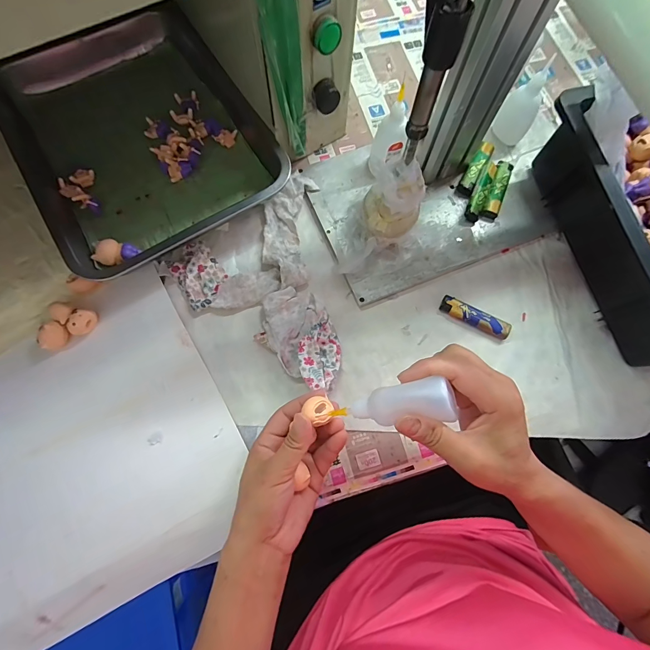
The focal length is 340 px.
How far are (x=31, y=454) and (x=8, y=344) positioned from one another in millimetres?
125

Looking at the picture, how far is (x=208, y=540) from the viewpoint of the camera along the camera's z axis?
0.335 m

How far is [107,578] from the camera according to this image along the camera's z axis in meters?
0.326

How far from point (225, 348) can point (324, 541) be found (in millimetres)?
357

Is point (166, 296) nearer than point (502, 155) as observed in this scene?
Yes

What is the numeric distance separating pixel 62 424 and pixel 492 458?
1.333 ft

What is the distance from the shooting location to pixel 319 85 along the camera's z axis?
14.80 inches

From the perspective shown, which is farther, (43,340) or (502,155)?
(502,155)

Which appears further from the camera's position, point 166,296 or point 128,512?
point 166,296

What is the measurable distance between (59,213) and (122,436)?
0.257 metres

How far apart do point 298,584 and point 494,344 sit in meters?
0.433

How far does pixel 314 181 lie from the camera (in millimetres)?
439

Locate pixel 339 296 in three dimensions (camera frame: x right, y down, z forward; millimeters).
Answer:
(17, -34, 408)

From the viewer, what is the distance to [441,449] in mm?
246

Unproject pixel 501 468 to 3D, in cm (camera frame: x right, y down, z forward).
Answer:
(12.5, 10.2, 24.4)

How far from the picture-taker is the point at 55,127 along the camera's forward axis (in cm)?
44.7

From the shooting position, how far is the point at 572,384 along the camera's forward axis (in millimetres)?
378

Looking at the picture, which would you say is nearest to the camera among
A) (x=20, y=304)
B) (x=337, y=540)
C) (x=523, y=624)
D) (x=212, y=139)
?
(x=523, y=624)

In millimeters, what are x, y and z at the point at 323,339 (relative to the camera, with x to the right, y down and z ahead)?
(-2, 16, 381)

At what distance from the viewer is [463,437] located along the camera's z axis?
0.248 m

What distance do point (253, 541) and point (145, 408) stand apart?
179 millimetres

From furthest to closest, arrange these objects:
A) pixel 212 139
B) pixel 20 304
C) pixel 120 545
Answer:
1. pixel 212 139
2. pixel 20 304
3. pixel 120 545

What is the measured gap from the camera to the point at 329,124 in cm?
43.9
